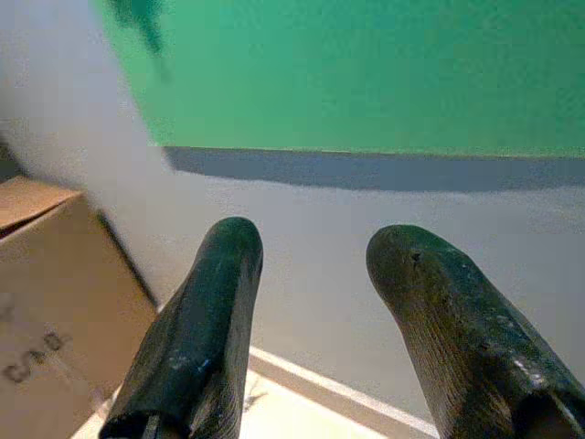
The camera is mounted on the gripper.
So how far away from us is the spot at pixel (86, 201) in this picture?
842 mm
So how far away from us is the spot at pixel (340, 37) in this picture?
305 mm
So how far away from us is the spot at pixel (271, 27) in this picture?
337 mm
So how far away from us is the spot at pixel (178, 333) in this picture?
60 mm
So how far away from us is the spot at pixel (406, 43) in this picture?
279 mm
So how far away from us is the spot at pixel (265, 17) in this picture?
334 mm
